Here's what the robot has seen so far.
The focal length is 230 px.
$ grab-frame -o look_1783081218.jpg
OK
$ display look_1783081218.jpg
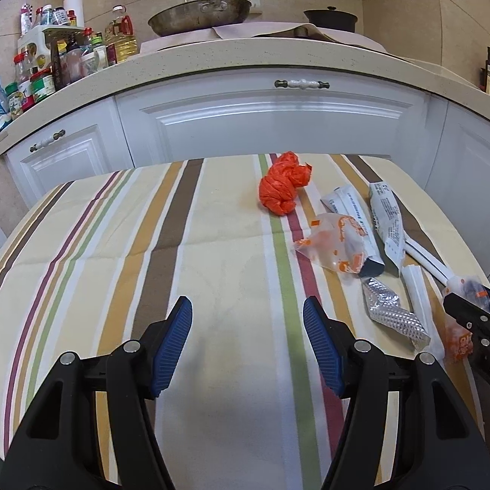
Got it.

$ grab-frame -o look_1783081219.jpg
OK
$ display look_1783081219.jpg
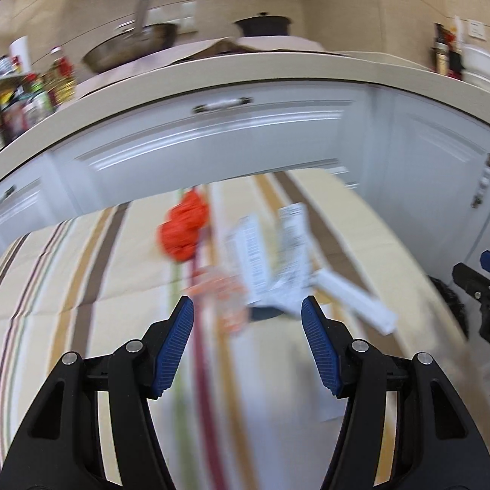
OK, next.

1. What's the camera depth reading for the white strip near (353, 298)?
Close to 7.4 in.
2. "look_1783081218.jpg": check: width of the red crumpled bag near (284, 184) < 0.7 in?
no
